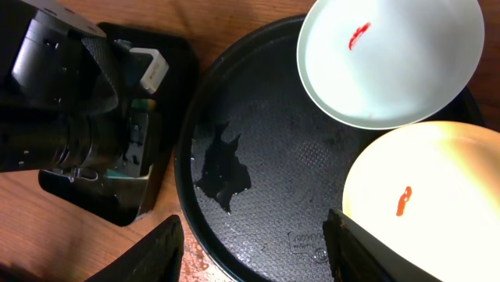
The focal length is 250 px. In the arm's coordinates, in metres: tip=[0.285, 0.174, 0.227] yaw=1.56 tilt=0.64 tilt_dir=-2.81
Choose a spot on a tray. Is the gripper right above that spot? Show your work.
Tray: at (266, 172)
Spot straight below the gripper: (293, 198)
Offset right in the picture ≈ -0.034 m
Offset up in the picture ≈ 0.032 m
Picture right, in the arm's axes = (cos(yaw), sin(yaw)) = (cos(1.56), sin(1.56)) = (0.011, 1.000)
Picture up, in the arm's axes = (-sin(yaw), cos(yaw)) = (-1.000, 0.011)
Move = offset right × picture right + offset up × picture up = -0.034 × (0.011, 1.000) + 0.032 × (-1.000, 0.011) = (-0.032, -0.034) m
Target = tip + move = (0.285, 0.174) + (-0.032, -0.034) = (0.253, 0.140) m
Length of the move = √((-0.032)² + (-0.034)²) = 0.047 m
Lined up (within 0.02 m)? 0.047 ≥ 0.02, so no
